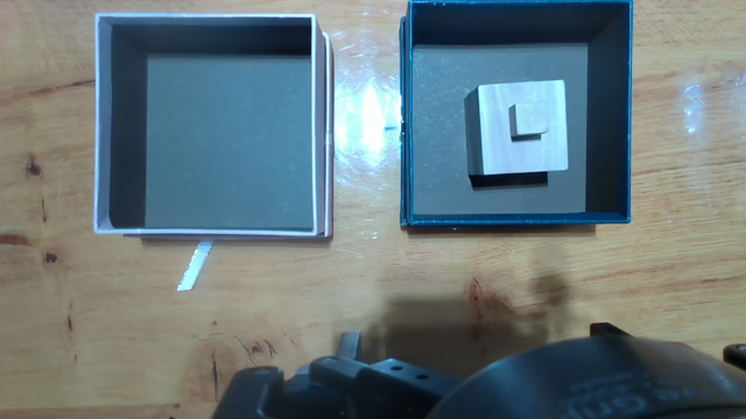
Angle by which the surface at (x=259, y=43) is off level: 86 deg
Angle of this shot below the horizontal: 89 deg
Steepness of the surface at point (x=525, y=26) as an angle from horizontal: 86 deg
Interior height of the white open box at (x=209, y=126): 2.9 in
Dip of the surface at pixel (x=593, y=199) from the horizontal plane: 87 deg
